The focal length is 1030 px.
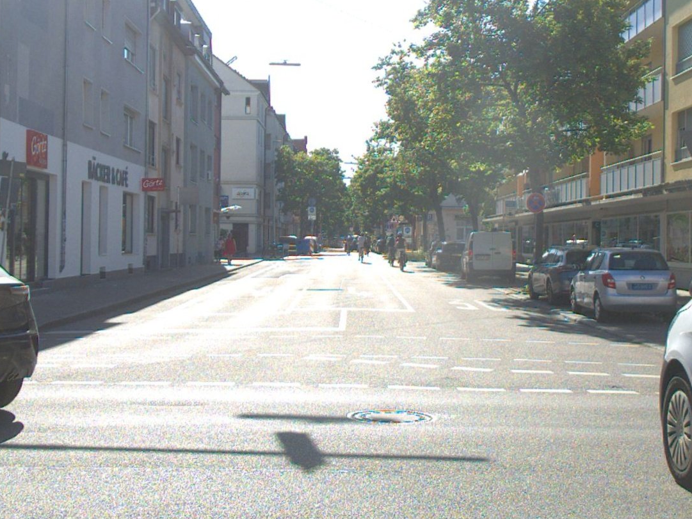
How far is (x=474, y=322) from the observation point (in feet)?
66.6

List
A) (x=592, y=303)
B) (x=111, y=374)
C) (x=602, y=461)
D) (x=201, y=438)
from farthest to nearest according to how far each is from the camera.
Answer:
(x=592, y=303), (x=111, y=374), (x=201, y=438), (x=602, y=461)

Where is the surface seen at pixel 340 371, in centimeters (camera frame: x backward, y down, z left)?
(-1223, 125, 7)

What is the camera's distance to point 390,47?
6419 centimetres

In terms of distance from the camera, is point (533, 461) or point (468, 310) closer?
point (533, 461)

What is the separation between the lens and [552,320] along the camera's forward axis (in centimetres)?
2186

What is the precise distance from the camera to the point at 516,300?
1108 inches

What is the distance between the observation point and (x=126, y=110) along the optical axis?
3641 cm

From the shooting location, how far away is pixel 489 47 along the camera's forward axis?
2919 cm

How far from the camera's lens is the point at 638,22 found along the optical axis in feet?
126

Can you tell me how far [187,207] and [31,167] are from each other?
25048 mm

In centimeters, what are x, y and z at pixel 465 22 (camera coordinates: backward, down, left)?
(-3472, -762, -402)

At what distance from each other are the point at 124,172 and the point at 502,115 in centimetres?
1327

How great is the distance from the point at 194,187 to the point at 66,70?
79.6 ft

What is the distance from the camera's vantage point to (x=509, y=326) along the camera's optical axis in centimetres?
1973

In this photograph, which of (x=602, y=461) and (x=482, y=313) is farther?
(x=482, y=313)

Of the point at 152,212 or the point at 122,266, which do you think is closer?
the point at 122,266

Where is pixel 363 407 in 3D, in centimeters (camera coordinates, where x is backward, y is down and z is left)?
(-931, 126, -16)

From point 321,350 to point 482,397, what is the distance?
194 inches

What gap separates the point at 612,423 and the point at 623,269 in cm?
1316

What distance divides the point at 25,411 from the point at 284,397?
7.83ft

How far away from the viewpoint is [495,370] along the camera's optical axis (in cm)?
1256

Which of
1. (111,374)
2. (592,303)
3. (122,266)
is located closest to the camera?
(111,374)
